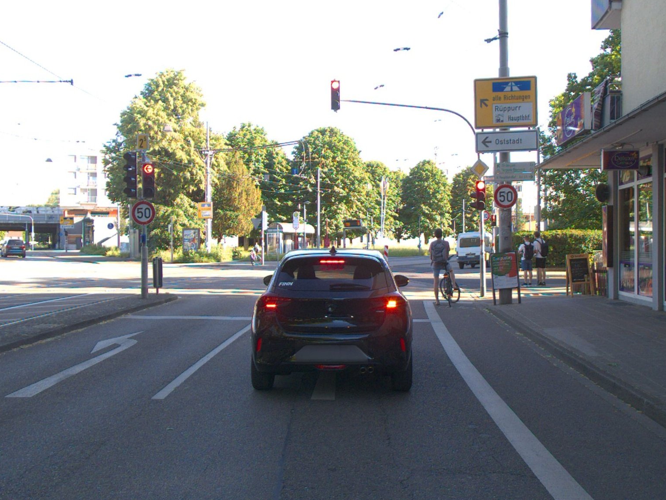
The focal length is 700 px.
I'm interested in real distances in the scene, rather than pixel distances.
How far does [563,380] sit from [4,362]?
6891mm

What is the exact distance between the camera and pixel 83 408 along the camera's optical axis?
6.57 m

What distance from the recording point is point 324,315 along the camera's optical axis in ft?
22.8

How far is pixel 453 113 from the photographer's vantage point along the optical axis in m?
17.5

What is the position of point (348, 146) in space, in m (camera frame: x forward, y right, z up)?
(76.22, 1.70, 10.65)

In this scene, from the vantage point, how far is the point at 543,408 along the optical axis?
668cm

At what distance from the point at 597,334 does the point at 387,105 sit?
11.8m

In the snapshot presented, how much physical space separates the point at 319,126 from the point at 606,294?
6173cm

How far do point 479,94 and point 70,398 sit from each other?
43.3 ft

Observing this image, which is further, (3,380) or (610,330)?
(610,330)

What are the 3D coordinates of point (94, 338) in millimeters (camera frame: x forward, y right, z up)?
(11313, -3781, -1332)

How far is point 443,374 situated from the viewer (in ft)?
27.3

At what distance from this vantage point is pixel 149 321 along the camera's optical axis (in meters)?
13.7

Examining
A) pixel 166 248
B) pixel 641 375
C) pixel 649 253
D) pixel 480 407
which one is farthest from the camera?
pixel 166 248

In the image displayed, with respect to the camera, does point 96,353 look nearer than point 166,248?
Yes

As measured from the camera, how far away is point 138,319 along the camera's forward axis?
46.3 ft

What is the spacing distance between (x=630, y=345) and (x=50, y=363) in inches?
299

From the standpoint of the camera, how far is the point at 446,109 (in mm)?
20591

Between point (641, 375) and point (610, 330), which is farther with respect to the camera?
point (610, 330)

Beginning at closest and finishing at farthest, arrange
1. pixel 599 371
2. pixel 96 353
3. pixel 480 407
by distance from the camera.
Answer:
pixel 480 407, pixel 599 371, pixel 96 353

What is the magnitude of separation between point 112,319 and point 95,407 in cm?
741

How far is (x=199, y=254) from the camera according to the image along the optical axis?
55.9 meters

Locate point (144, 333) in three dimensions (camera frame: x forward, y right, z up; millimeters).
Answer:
(11864, -3142, -1326)
